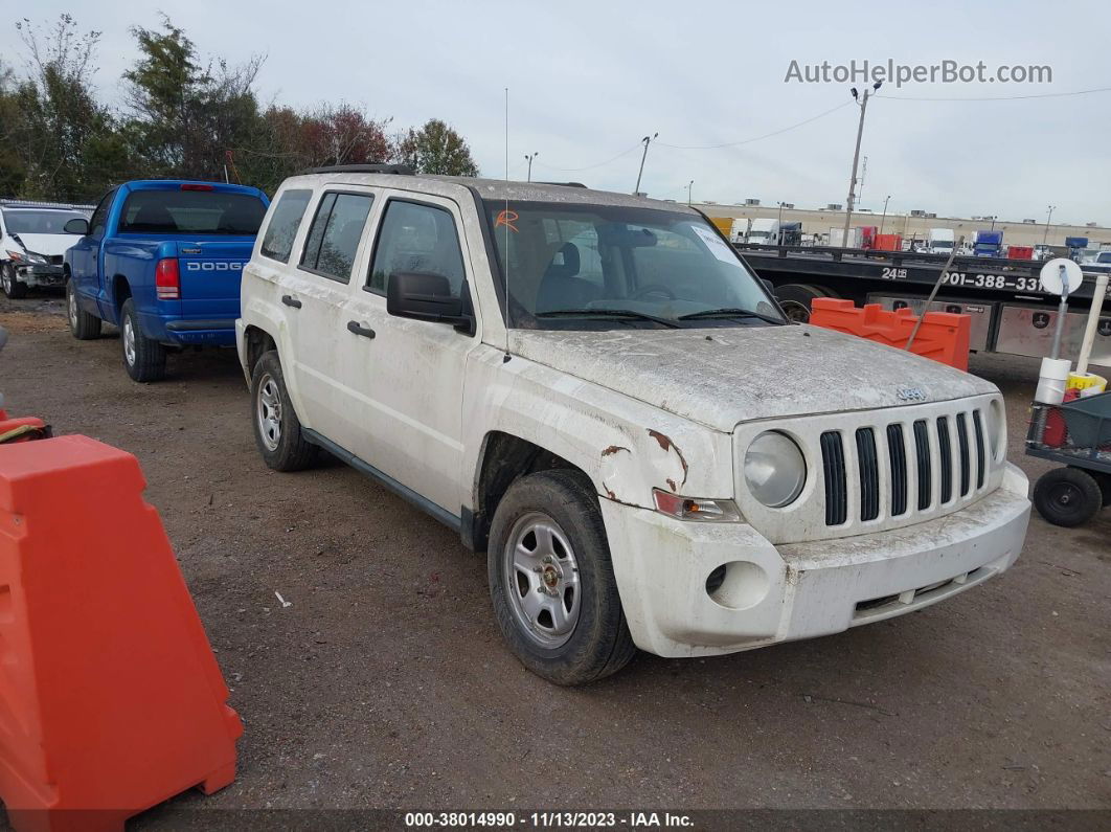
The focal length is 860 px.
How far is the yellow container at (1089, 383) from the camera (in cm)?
573.4
